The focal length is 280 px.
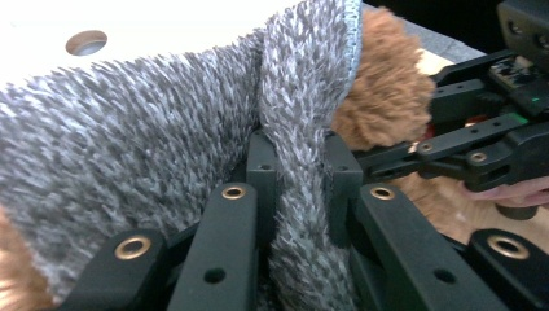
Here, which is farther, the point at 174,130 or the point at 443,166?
the point at 443,166

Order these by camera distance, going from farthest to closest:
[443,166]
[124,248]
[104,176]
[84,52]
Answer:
1. [84,52]
2. [443,166]
3. [104,176]
4. [124,248]

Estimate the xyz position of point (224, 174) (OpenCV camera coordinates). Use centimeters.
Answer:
(-2.0, 0.8, 11.4)

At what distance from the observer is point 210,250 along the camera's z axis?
5.7cm

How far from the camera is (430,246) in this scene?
0.188 feet

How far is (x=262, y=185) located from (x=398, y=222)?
1.50 inches

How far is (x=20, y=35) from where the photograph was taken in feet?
1.084

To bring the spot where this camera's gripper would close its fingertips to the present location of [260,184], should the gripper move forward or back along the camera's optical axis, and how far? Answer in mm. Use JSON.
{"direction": "back", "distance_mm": 24}

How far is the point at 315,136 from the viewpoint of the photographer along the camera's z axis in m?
0.094

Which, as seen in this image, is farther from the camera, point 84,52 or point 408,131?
point 84,52

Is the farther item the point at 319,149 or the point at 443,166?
the point at 443,166

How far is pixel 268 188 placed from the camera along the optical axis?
0.084 meters

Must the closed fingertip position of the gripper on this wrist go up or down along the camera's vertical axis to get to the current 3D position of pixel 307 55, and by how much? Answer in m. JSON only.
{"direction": "up", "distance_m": 0.031}

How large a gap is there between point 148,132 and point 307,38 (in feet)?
0.212

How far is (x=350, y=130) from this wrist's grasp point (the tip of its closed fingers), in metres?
0.066

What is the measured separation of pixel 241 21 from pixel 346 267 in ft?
1.131

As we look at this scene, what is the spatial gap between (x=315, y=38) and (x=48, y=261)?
109mm

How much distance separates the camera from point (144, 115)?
92 millimetres

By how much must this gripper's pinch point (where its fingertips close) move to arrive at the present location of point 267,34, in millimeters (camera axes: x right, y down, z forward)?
(-8, -42, 1)

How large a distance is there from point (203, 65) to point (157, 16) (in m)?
0.318

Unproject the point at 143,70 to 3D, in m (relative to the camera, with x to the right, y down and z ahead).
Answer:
(-0.044, -0.028, 0.093)

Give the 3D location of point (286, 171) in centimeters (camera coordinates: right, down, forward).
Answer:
(0.4, 0.5, 8.9)

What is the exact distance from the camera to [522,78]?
0.480 feet

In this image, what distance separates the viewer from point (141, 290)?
51 mm

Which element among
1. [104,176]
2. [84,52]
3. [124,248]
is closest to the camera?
[124,248]

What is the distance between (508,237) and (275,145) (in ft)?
0.216

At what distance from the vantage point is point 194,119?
100 millimetres
